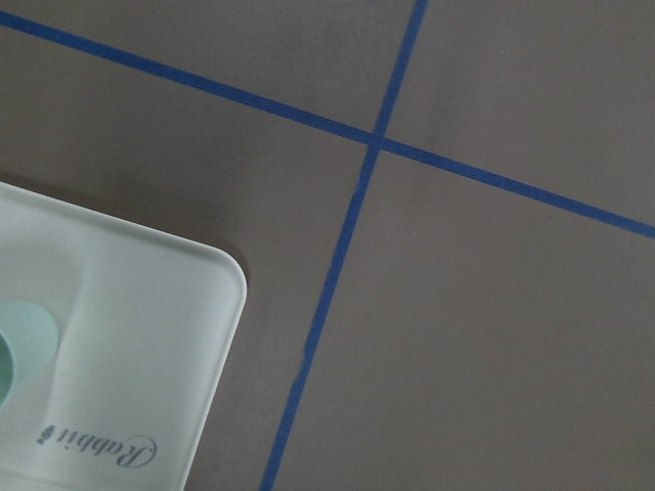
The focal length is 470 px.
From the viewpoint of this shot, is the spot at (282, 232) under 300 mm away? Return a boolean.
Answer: false
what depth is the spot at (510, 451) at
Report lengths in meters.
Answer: about 0.412 m
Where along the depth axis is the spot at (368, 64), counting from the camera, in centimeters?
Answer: about 38.4 cm
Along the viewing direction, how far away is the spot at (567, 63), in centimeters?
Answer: about 40.3 cm
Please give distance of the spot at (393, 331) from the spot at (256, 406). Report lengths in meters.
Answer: about 0.128 m
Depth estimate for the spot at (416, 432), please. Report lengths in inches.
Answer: about 15.8 in
